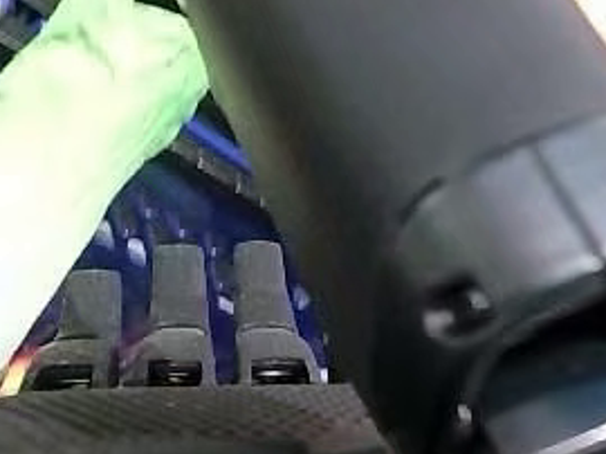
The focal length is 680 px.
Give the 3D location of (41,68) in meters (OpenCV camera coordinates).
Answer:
(-0.114, -0.070, 0.288)

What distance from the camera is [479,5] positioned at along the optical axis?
63 mm

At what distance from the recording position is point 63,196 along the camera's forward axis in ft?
1.026

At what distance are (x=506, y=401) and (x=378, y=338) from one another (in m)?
0.012

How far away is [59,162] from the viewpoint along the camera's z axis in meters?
0.303

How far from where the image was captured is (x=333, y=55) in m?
0.064

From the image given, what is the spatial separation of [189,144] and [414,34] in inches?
13.51

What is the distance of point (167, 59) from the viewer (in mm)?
299

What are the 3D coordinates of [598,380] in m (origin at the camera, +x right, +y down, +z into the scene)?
(0.024, 0.013, 0.059)

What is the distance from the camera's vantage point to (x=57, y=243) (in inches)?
12.97

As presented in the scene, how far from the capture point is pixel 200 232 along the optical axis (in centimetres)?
44.8

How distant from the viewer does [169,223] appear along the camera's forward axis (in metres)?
0.443

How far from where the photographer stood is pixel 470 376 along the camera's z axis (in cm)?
5.7

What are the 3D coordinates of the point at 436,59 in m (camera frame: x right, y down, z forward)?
(0.012, -0.015, 0.061)

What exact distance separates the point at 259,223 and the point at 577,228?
0.387 metres
